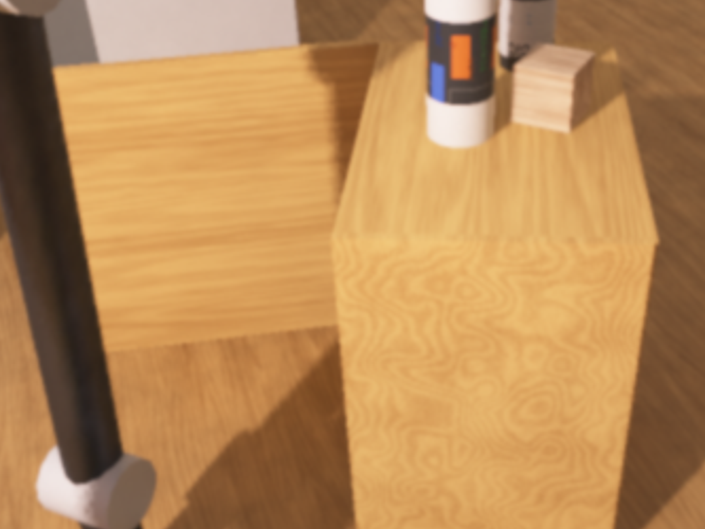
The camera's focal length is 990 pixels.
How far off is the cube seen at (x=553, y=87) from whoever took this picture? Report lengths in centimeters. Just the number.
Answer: 87
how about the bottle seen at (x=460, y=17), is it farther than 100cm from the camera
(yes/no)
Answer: No
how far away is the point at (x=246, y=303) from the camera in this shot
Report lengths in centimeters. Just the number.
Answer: 126
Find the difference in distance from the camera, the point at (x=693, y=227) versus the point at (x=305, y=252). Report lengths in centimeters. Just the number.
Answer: 21
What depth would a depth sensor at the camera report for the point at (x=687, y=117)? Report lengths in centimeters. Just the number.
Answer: 172
